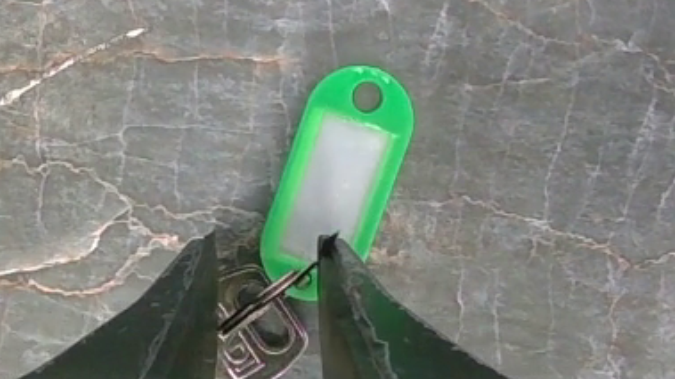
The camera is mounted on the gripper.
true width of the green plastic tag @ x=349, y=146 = 0.8in
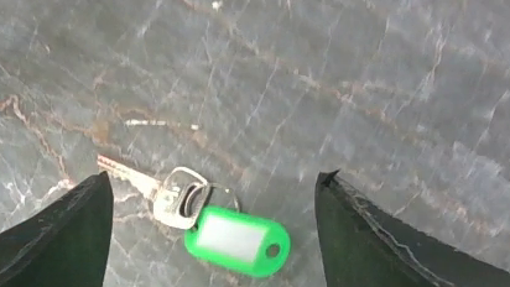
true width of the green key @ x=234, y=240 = 0.9in
